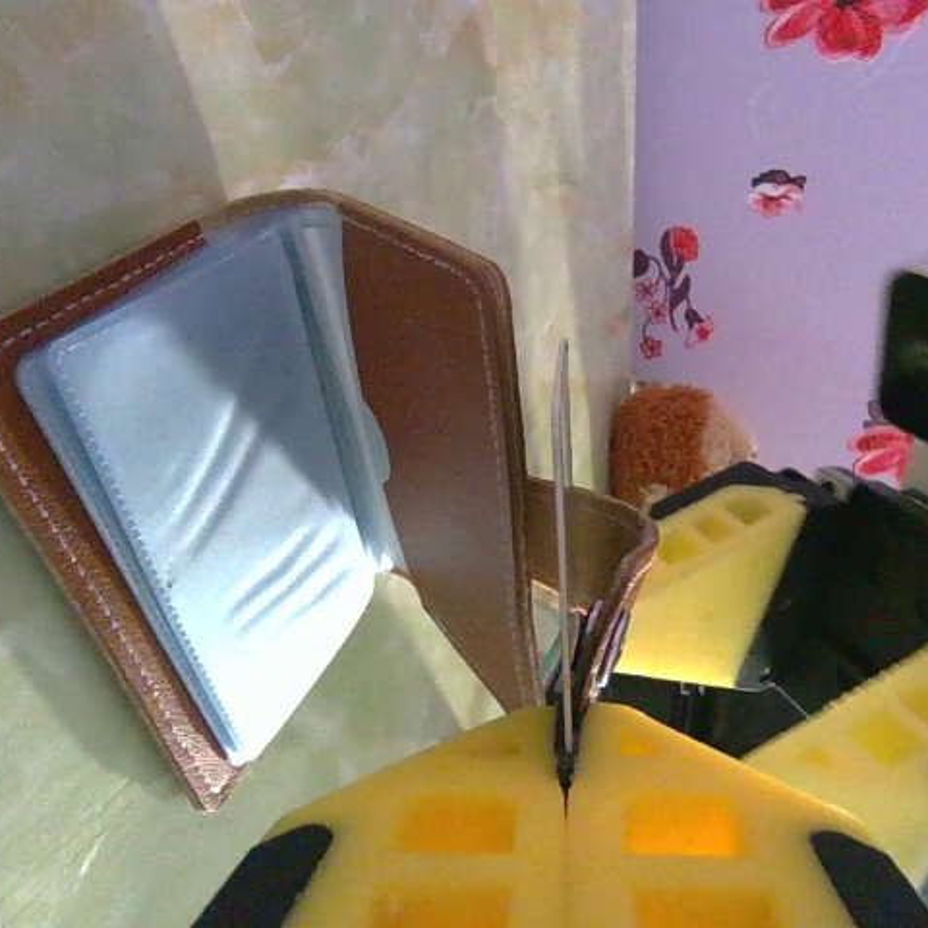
Compute the distance between the fingertips and the card holder located at (302, 352). (in centimetres) Roughly is fine.
around 9 cm
